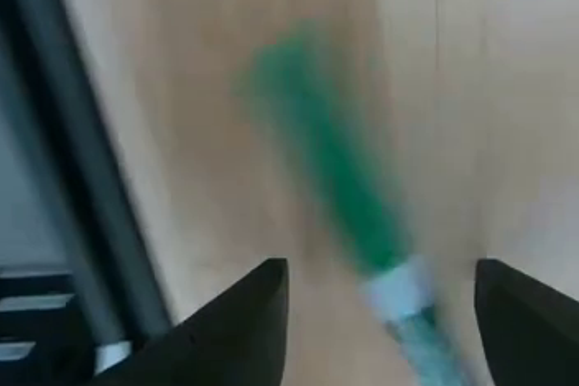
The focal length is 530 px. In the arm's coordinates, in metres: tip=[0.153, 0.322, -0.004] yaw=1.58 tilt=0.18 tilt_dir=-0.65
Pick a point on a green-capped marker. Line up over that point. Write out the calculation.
Green-capped marker: pixel (370, 248)
Where the gripper would land: (381, 274)
Offset right in the picture ≈ -0.003 m
Offset up in the picture ≈ 0.006 m
Picture right, in the arm's axes = (cos(yaw), sin(yaw)) = (cos(1.58), sin(1.58)) = (-0.009, 1.000)
Picture up, in the arm's axes = (-sin(yaw), cos(yaw)) = (-1.000, -0.009)
Move = offset right × picture right + offset up × picture up = -0.003 × (-0.009, 1.000) + 0.006 × (-1.000, -0.009) = (-0.006, -0.003) m
Goal = tip + move = (0.153, 0.322) + (-0.006, -0.003) = (0.147, 0.319) m
Distance to move = √((-0.006)² + (-0.003)²) = 0.007 m
Lined up before moving (within 0.02 m)? 0.007 < 0.02, so yes
